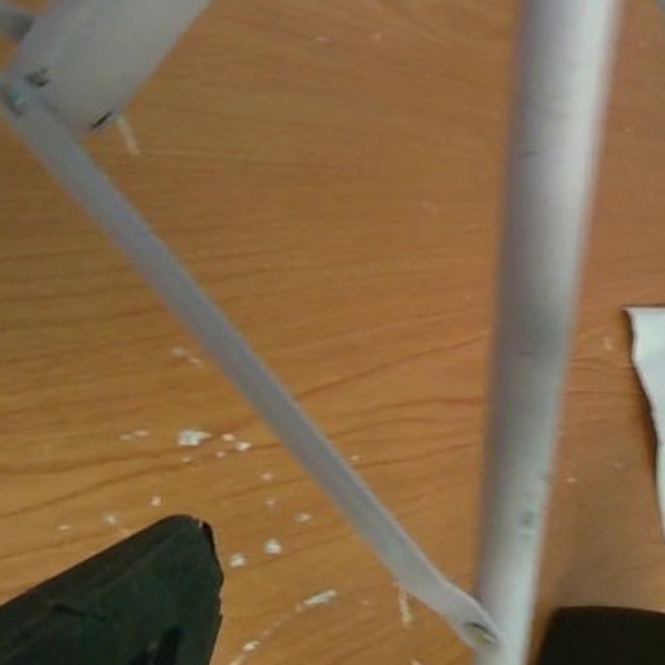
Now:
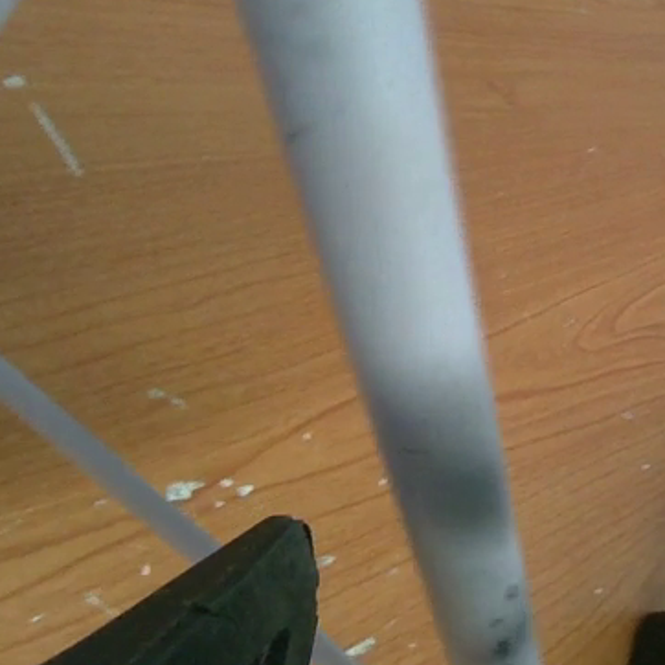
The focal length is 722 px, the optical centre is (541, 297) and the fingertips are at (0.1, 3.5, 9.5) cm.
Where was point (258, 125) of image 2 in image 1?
[282, 134]
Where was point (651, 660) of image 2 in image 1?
[561, 647]
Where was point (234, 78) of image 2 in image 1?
[267, 90]
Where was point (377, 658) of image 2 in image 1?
[336, 608]
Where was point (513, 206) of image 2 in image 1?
[483, 238]
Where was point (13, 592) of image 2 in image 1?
[48, 502]
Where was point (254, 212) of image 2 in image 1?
[273, 208]
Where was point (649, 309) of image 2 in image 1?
[588, 344]
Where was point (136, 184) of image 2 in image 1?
[180, 169]
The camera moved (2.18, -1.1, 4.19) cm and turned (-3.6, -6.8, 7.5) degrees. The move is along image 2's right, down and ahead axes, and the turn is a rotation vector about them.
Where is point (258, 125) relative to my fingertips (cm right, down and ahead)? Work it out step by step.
In image 1: (282, 134)
Lens distortion: small
With the camera's turn undone = (282, 134) rotated by (3.6, 6.8, -7.5) degrees = (351, 122)
Disparity in x = 351 - 258 = 93 px
Pixels from centre = 351 - 541 = -190 px
Depth = (focal length · move right - pixels from centre · move ahead) / disparity = (722 · 2.18 - (-190) · 4.19) / 93 = (1573.96 - (-796.1)) / 93 = 2370.06 / 93 = 25.5 cm
Right of the camera = (x - centre x) · depth / focal length = (258 - 541) · 25.5 / 722 = -10.0 cm
Down from the camera = (y - centre y) · depth / focal length = (125 - 297) · 25.5 / 722 = -6.1 cm
From the fingertips = (right, down, depth) - fingertips = (-10.0, -6.1, 25.5) - (0.1, 3.5, 9.5) = (-10.1, -9.6, 16.0) cm
Between the fingers? no
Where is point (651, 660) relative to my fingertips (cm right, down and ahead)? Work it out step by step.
In image 1: (561, 647)
Lens distortion: small
With the camera's turn undone = (561, 647) rotated by (3.6, 6.8, -7.5) degrees = (688, 586)
Disparity in y = 586 - 660 = -74 px
Pixels from centre = 586 - 297 = 289 px
Depth = (focal length · move down - pixels from centre · move ahead) / disparity = (722 · (-1.1) - 289 · 4.19) / (-74) = (-794.2 - 1210.91) / (-74) = -2005.11 / (-74) = 27.1 cm
Right of the camera = (x - centre x) · depth / focal length = (651 - 541) · 27.1 / 722 = 4.1 cm
Down from the camera = (y - centre y) · depth / focal length = (660 - 297) · 27.1 / 722 = 13.6 cm
From the fingertips = (right, down, depth) - fingertips = (4.1, 13.6, 27.1) - (0.1, 3.5, 9.5) = (4.0, 10.1, 17.6) cm
Between the fingers? no
